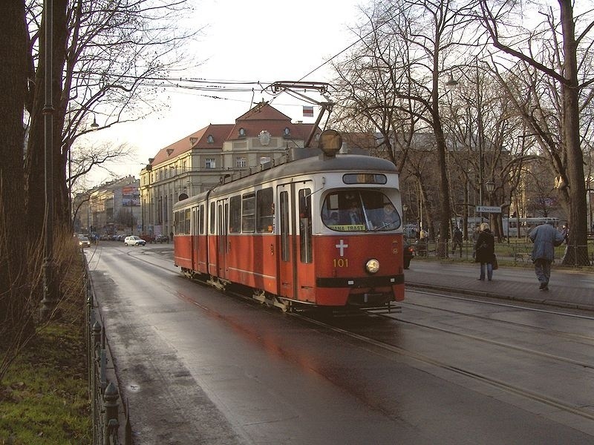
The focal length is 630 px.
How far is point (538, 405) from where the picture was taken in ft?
20.7

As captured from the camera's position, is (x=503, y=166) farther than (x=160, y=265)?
Yes

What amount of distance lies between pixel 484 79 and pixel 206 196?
91.0ft

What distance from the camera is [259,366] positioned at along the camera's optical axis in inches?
332

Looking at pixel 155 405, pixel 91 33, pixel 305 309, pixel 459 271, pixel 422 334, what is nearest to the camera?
pixel 155 405

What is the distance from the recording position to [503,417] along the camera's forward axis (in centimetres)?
592

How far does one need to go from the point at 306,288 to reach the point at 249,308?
360 cm

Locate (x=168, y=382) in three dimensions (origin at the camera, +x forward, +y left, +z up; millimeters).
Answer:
(7797, 1584, -1968)

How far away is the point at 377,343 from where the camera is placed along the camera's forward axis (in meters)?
9.80

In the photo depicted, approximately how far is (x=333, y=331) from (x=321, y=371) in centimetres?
307

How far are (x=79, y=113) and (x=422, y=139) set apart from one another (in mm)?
34159

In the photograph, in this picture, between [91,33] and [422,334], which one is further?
[91,33]

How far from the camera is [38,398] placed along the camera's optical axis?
21.1ft

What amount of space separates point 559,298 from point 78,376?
1115 centimetres

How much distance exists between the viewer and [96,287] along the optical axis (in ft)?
72.9

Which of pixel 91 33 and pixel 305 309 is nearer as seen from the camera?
pixel 305 309

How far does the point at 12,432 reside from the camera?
5.46m

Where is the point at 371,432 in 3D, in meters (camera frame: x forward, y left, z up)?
(5.60, -0.66, -1.86)

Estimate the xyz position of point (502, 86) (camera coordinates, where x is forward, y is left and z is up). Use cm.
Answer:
(3117, -1009, 670)

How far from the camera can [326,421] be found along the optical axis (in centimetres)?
597

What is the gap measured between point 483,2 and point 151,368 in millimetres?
18889

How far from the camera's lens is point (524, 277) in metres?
22.1

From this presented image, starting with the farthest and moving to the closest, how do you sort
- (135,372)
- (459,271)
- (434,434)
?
(459,271) > (135,372) > (434,434)
